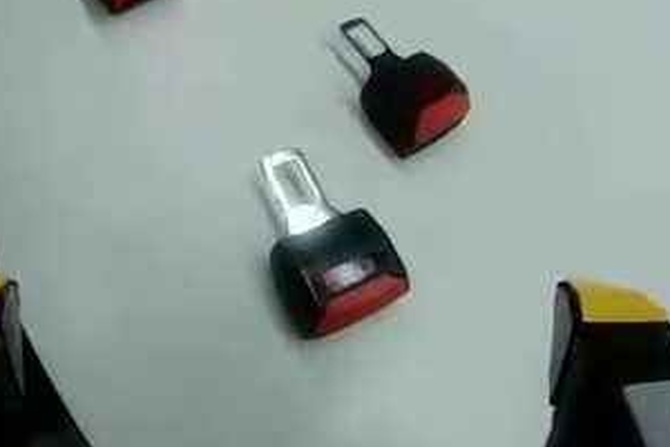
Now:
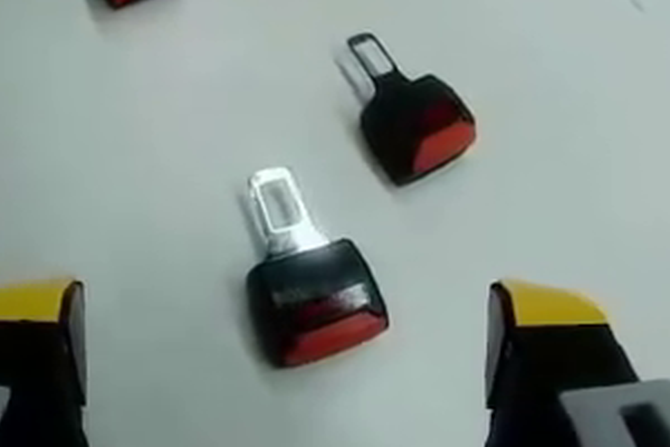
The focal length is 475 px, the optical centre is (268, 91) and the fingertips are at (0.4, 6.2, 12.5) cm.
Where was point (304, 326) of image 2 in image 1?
[331, 296]
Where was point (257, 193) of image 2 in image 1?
[270, 174]
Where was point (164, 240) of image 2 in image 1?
[184, 225]
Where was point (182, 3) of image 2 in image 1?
[178, 4]
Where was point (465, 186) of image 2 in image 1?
[465, 155]
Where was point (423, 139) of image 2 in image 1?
[421, 112]
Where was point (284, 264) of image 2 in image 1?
[305, 238]
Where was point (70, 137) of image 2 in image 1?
[81, 135]
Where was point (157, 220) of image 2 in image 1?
[175, 207]
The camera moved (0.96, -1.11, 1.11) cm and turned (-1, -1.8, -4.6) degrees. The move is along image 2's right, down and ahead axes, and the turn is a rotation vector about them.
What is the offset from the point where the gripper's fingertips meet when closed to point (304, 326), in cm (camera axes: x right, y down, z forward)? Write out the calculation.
In image 1: (331, 296)
Lens distortion: too large to triangulate
Estimated depth ~ 17.1 cm
Right of the camera ~ 1.4 cm
Down from the camera ~ 9.3 cm
Offset = (right, down, depth) - fingertips = (1.4, 9.3, 17.1) - (0.4, 6.2, 12.5) = (1.0, 3.1, 4.6) cm
Between the fingers? no
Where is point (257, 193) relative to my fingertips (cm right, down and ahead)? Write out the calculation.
In image 1: (270, 174)
Lens distortion: small
Without the rotation = (270, 174) rotated by (1, 1.8, 4.6) degrees = (279, 166)
Disparity in y = 166 - 193 = -27 px
Pixels from centre = 166 - 91 = 75 px
Depth = (focal length * move down - pixels from centre * move ahead) / disparity = (475 * (-1.11) - 75 * 1.11) / (-27) = (-527.25 - 83.25) / (-27) = -610.5 / (-27) = 22.6 cm
Right of the camera = (x - centre x) * depth / focal length = (257 - 268) * 22.6 / 475 = -0.5 cm
Down from the camera = (y - centre y) * depth / focal length = (193 - 91) * 22.6 / 475 = 4.9 cm
Offset = (right, down, depth) - fingertips = (-0.5, 4.9, 22.6) - (0.4, 6.2, 12.5) = (-0.9, -1.3, 10.1) cm
Between the fingers? no
